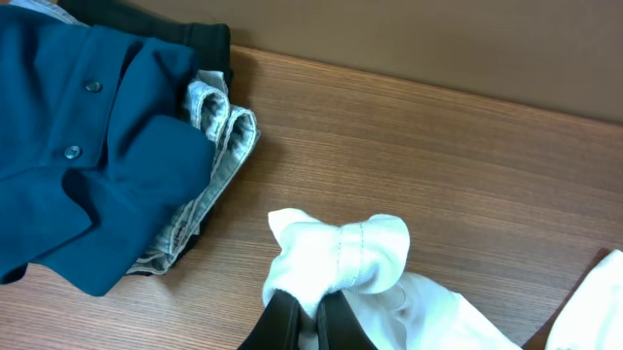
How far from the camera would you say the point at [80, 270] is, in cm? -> 23.1 cm.
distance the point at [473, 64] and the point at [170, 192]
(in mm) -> 359 mm.
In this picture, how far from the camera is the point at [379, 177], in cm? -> 37.3 cm.
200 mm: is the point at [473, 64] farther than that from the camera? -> Yes.
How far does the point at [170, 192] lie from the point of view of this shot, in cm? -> 24.6 cm.
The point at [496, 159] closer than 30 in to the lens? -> Yes.
